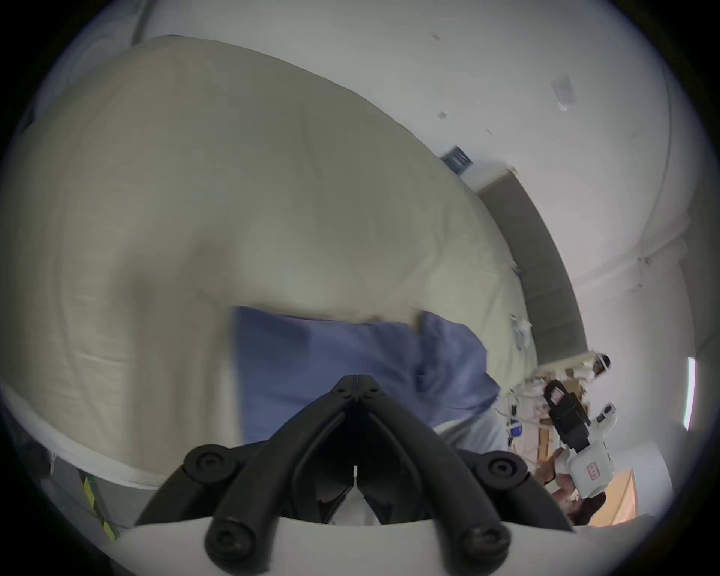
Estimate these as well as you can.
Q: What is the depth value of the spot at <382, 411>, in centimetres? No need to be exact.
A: 7 centimetres
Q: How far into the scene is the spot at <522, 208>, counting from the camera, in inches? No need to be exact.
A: 37 inches
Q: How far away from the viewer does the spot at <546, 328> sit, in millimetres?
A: 760 millimetres
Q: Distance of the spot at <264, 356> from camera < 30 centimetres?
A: yep
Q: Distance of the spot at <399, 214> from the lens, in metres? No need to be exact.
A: 0.41 metres
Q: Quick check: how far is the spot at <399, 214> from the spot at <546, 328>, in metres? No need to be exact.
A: 0.96 metres
